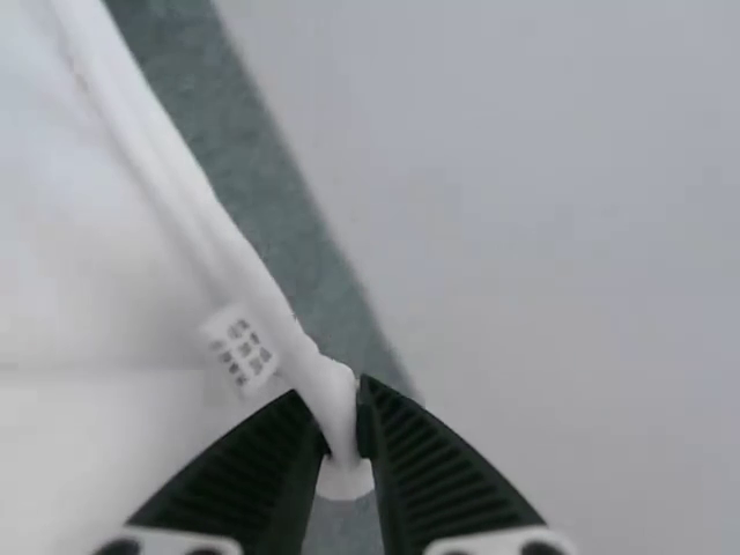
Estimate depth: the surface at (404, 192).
Approximately 32.2 centimetres.
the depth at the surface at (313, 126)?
Approximately 32.8 centimetres.
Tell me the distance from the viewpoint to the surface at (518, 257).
Approximately 30.5 centimetres.
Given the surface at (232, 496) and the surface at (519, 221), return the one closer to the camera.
The surface at (232, 496).
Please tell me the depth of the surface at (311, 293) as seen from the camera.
Approximately 33.7 centimetres.
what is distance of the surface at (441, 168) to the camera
Approximately 30.4 centimetres.
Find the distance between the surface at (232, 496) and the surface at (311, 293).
Approximately 25.5 centimetres.
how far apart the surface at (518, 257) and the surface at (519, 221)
Approximately 2.2 centimetres.
